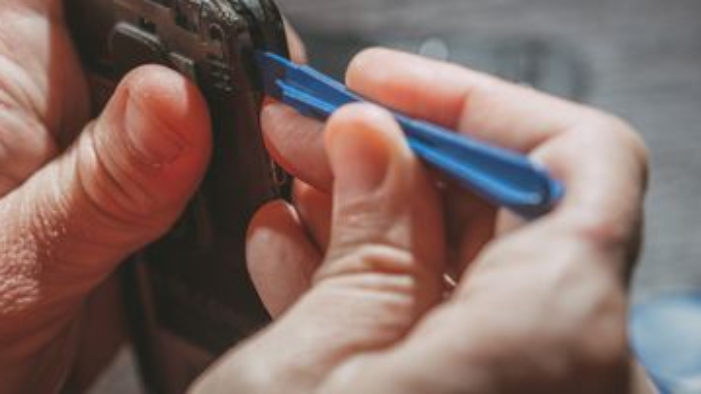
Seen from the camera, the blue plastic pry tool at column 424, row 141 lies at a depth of thirty-two centimetres.
